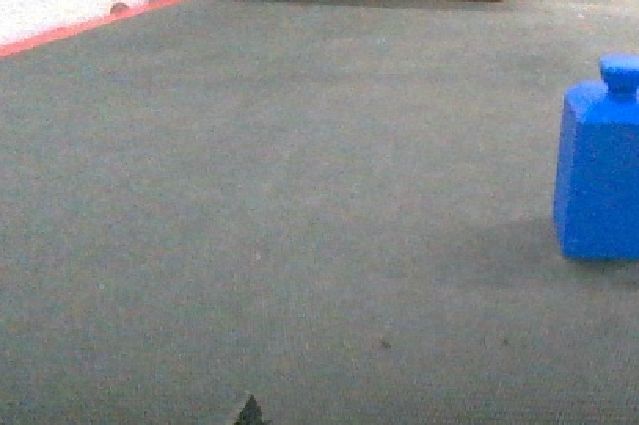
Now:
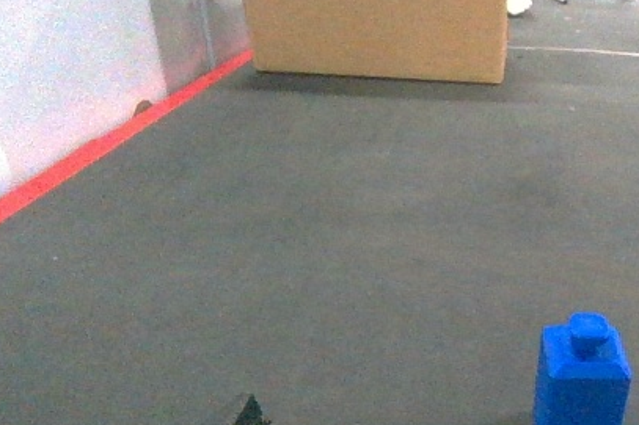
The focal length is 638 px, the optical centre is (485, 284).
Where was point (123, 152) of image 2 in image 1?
[91, 34]
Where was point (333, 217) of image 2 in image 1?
[320, 79]
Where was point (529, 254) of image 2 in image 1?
[541, 106]
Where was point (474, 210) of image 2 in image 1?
[478, 77]
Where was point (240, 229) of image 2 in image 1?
[215, 85]
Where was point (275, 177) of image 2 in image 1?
[257, 53]
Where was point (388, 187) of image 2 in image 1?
[382, 60]
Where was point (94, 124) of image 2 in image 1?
[61, 10]
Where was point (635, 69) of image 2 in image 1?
out of view
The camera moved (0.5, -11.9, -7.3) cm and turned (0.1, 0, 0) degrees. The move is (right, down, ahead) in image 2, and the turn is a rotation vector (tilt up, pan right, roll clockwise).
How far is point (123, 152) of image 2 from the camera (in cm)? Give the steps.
In image 1: (91, 34)
Lens distortion: small
Without the rotation = (91, 34) rotated by (-0.1, 0, 0) degrees = (91, 35)
Shift in y = 35 - 152 = -117 px
Pixels from centre = 35 - 284 = -249 px
Depth = (focal length * move down - pixels from centre * move ahead) / shift = (638 * (-11.9) - (-249) * (-7.3)) / (-117) = (-7592.2 - 1817.7) / (-117) = -9409.9 / (-117) = 80.4 cm
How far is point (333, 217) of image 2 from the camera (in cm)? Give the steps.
In image 1: (320, 79)
Lens distortion: small
Without the rotation = (320, 79) rotated by (-0.1, 0, 0) degrees = (320, 80)
Shift in y = 80 - 217 = -137 px
Pixels from centre = 80 - 284 = -204 px
Depth = (focal length * move down - pixels from centre * move ahead) / shift = (638 * (-11.9) - (-204) * (-7.3)) / (-137) = (-7592.2 - 1489.2) / (-137) = -9081.4 / (-137) = 66.3 cm
